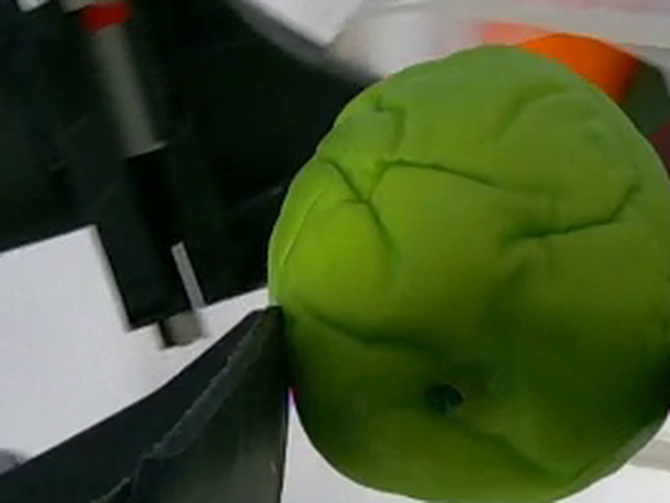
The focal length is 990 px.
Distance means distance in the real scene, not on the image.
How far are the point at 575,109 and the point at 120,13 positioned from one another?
0.102 meters

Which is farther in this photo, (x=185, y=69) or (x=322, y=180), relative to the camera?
(x=185, y=69)

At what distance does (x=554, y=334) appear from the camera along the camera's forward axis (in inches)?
4.96

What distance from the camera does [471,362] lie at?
128mm

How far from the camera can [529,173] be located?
0.415 ft

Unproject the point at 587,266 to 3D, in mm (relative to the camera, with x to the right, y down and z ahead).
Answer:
(33, 2, 126)

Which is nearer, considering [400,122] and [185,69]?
[400,122]

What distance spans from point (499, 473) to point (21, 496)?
67 mm

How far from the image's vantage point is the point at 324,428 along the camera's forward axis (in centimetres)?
13.9

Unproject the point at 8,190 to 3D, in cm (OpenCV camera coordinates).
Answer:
(-6.6, -1.3, 21.5)

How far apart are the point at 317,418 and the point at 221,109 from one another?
11.1 cm

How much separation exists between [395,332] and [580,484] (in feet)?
0.113

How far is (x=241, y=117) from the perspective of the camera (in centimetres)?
23.5

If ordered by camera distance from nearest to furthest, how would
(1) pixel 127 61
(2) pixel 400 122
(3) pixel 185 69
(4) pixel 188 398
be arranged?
(4) pixel 188 398, (2) pixel 400 122, (1) pixel 127 61, (3) pixel 185 69

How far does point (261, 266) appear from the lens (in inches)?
9.59

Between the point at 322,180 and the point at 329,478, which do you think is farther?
the point at 329,478

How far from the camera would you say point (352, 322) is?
0.131 meters

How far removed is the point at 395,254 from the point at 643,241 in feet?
0.108

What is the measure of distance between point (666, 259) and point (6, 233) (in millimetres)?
148

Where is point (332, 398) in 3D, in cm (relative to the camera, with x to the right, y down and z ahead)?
(0.0, 2.0, 13.6)

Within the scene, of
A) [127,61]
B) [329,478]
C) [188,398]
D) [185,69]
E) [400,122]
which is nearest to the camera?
[188,398]

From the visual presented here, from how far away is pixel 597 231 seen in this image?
12.7 cm

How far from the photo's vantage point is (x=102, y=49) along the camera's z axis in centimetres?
19.9
